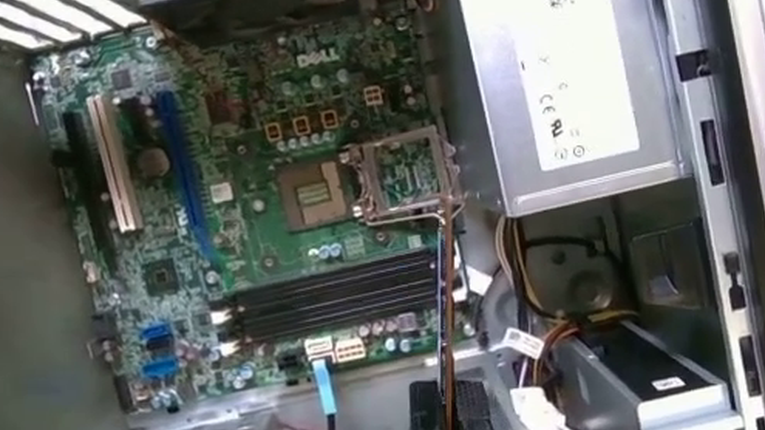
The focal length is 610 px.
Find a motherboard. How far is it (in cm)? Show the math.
Pixel: (257, 183)
Opposite edges: (77, 237), (449, 156)
Span in pixels = √((449 − 77)² + (237 − 156)²) = 381 px
True span ≈ 24.6 cm
Depth = focal length × true span / span in pixels = 610 × 24.6 / 381 = 39.4 cm
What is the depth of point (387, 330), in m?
0.400
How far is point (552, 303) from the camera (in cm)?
41.4
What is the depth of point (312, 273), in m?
0.397
